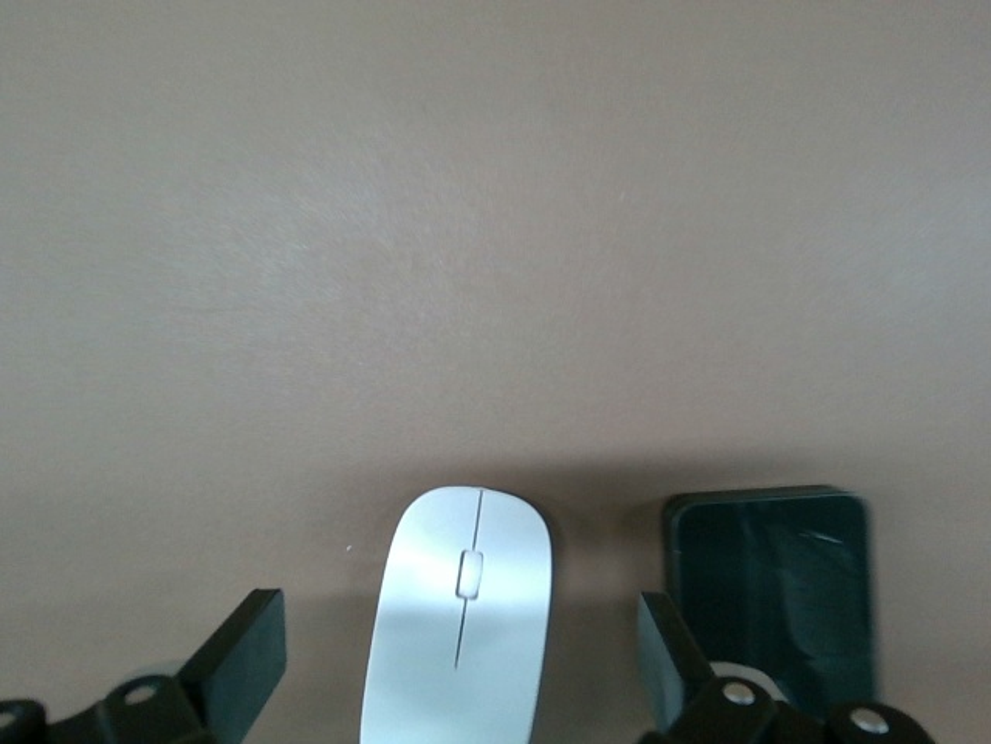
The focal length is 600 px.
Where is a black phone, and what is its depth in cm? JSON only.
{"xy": [768, 564], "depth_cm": 20.8}
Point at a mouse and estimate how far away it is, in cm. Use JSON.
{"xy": [459, 636], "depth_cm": 19.6}
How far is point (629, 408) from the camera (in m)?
0.220
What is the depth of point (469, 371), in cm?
21.8
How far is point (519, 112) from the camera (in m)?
0.217
